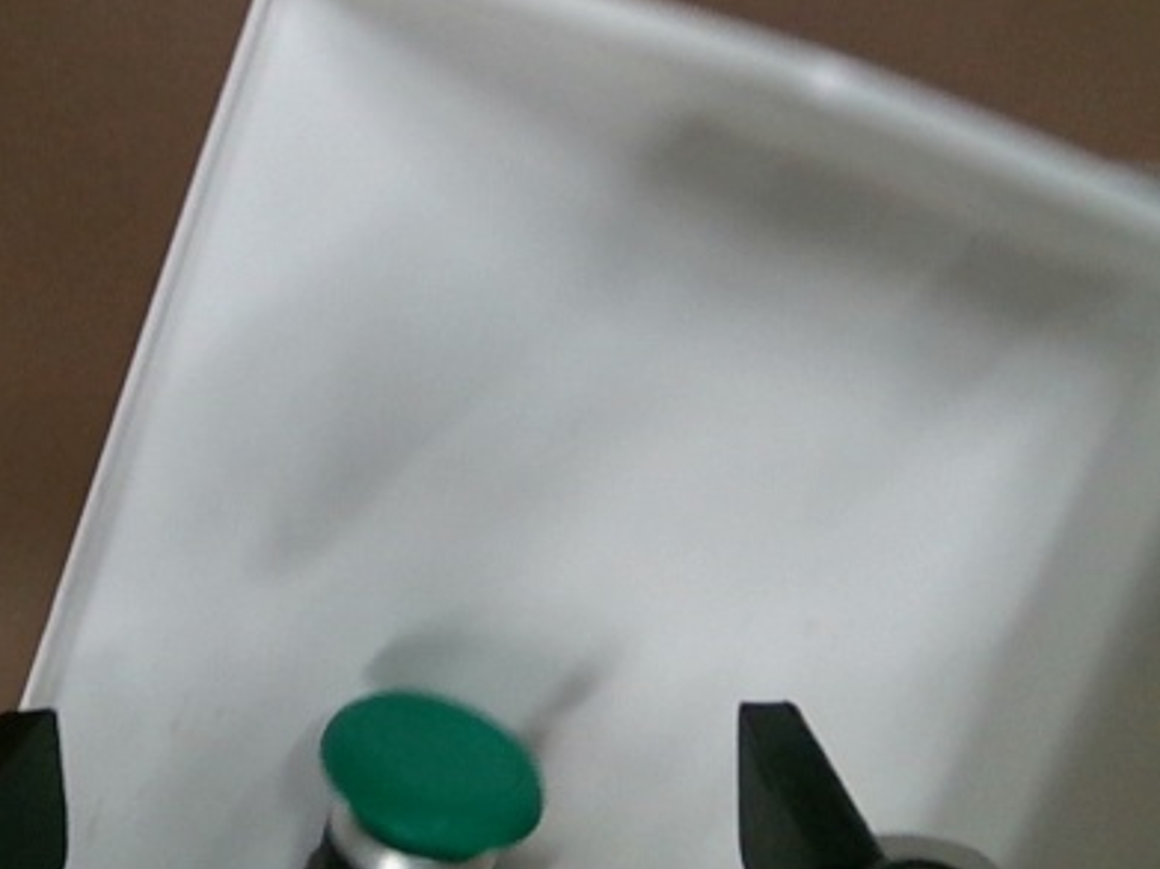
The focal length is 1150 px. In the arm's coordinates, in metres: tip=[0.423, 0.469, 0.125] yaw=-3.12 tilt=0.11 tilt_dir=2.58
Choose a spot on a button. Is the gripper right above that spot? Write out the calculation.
Button: pixel (434, 772)
Spot straight below the gripper: (390, 582)
Gap right in the picture ~ 0.006 m
Gap up in the picture ~ -0.024 m
Picture right, in the arm's axes = (cos(yaw), sin(yaw)) = (cos(-3.12), sin(-3.12)) = (-1.000, -0.022)
Picture up, in the arm's axes = (-sin(yaw), cos(yaw)) = (0.022, -1.000)
Move = gap right * picture right + gap up * picture up = 0.006 * (-1.000, -0.022) + (-0.024) * (0.022, -1.000) = (-0.007, 0.024) m
New position = tip + move = (0.423, 0.469) + (-0.007, 0.024) = (0.416, 0.493) m
Length of the move = sqrt((-0.007)**2 + 0.024**2) = 0.025 m
Lined up (within 0.02 m)? 0.025 >= 0.02, so no
